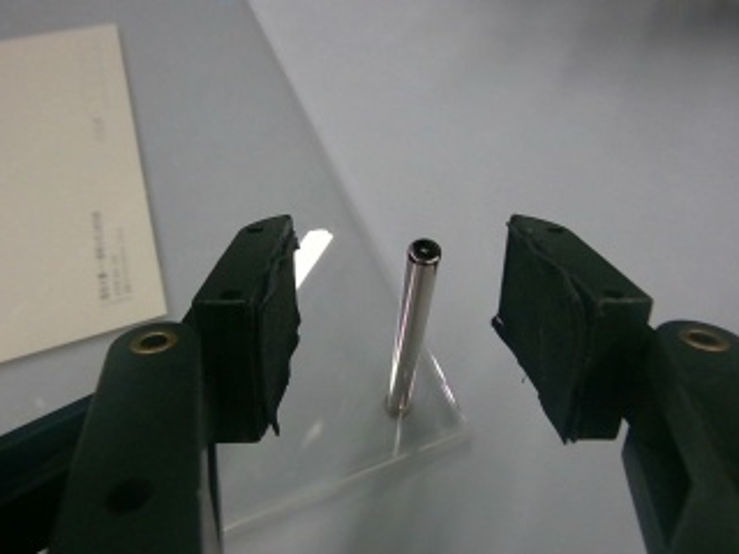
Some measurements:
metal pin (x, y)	<412, 331>
